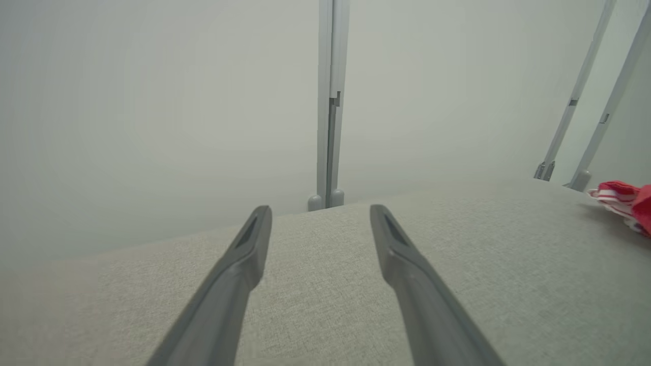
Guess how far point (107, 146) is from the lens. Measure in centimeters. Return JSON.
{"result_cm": 46.0}

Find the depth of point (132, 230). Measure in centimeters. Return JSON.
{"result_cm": 54.0}

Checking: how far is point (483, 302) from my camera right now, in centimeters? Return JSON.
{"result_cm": 21.6}

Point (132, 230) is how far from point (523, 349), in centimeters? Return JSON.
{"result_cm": 68.8}

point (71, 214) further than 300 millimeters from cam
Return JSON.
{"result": true}

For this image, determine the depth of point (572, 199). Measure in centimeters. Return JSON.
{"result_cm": 43.8}

